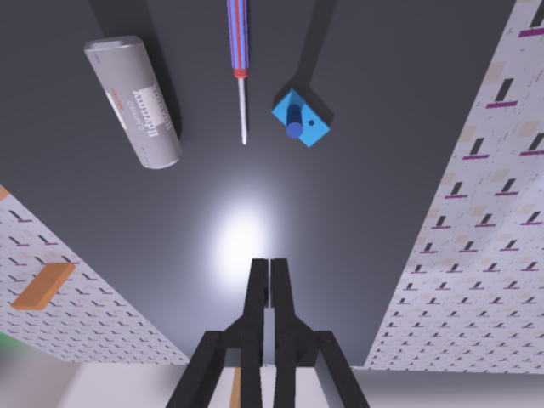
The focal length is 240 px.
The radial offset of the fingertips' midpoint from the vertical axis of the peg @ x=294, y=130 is 2.0 centimeters.
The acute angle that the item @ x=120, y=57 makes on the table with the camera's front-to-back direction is 8 deg.
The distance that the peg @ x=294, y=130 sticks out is 5.3 centimeters.
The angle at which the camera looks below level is 48 deg.
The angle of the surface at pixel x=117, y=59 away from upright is 62 deg.
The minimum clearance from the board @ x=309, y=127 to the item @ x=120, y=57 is 12.3 centimeters.
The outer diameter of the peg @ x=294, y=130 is 1.7 centimeters.
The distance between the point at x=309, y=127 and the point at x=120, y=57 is 20.8 centimeters.
